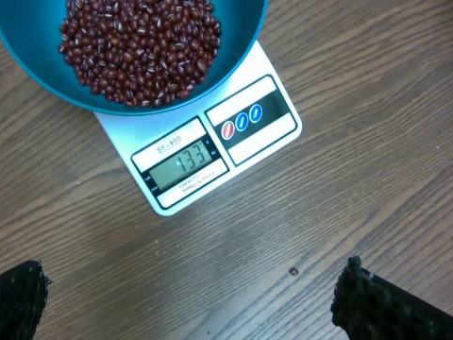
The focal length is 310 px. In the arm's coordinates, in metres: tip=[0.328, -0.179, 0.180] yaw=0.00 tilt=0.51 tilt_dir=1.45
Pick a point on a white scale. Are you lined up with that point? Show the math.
White scale: at (190, 146)
Where the gripper would land: (182, 217)
Gap right in the image ≈ 0.006 m
Gap up in the image ≈ 0.062 m
Image right, in the arm's axes = (cos(yaw), sin(yaw)) = (cos(0.00), sin(0.00)) = (1.000, 0.000)
Image up, in the arm's axes = (-sin(yaw), cos(yaw)) = (0.000, 1.000)
Move = gap right × image right + gap up × image up = 0.006 × (1.000, 0.000) + 0.062 × (0.000, 1.000) = (0.006, 0.062) m
Target = tip + move = (0.328, -0.179) + (0.006, 0.062) = (0.334, -0.117) m
Distance to move = √(0.006² + 0.062²) = 0.062 m
Lined up (within 0.02 m)? 0.062 ≥ 0.02, so no
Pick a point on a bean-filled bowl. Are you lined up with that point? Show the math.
Bean-filled bowl: at (131, 57)
Where the gripper would land: (182, 217)
Gap right in the image ≈ -0.038 m
Gap up in the image ≈ 0.120 m
Image right, in the arm's axes = (cos(yaw), sin(yaw)) = (cos(0.00), sin(0.00)) = (1.000, 0.000)
Image up, in the arm's axes = (-sin(yaw), cos(yaw)) = (0.000, 1.000)
Move = gap right × image right + gap up × image up = -0.038 × (1.000, 0.000) + 0.120 × (0.000, 1.000) = (-0.038, 0.120) m
Target = tip + move = (0.328, -0.179) + (-0.038, 0.120) = (0.290, -0.059) m
Distance to move = √((-0.038)² + 0.120²) = 0.126 m
Lined up (within 0.02 m)? 0.126 ≥ 0.02, so no
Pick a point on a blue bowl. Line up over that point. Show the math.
Blue bowl: at (26, 19)
Where the gripper would land: (182, 217)
Gap right in the image ≈ -0.107 m
Gap up in the image ≈ 0.140 m
Image right, in the arm's axes = (cos(yaw), sin(yaw)) = (cos(0.00), sin(0.00)) = (1.000, 0.000)
Image up, in the arm's axes = (-sin(yaw), cos(yaw)) = (0.000, 1.000)
Move = gap right × image right + gap up × image up = -0.107 × (1.000, 0.000) + 0.140 × (0.000, 1.000) = (-0.107, 0.140) m
Target = tip + move = (0.328, -0.179) + (-0.107, 0.140) = (0.221, -0.039) m
Distance to move = √((-0.107)² + 0.140²) = 0.176 m
Already lined up (within 0.02 m)? 0.176 ≥ 0.02, so no
